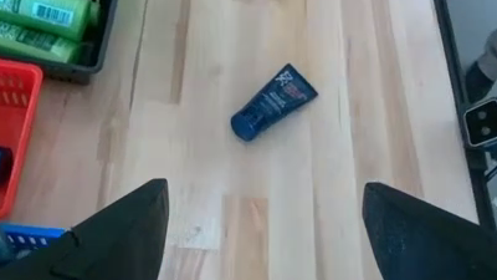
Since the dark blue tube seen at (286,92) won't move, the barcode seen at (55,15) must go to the right in the image to meet it.
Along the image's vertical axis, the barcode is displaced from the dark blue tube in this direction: up.
